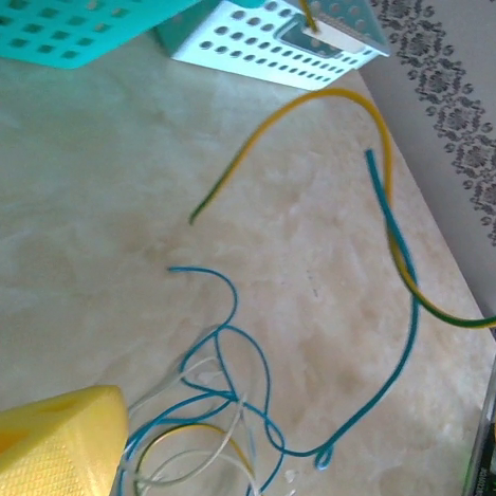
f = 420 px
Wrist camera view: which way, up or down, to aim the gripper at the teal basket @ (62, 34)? up
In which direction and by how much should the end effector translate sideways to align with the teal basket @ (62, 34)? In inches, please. 4.2 in to the left
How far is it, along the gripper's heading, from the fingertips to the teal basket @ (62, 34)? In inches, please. 5.2 in
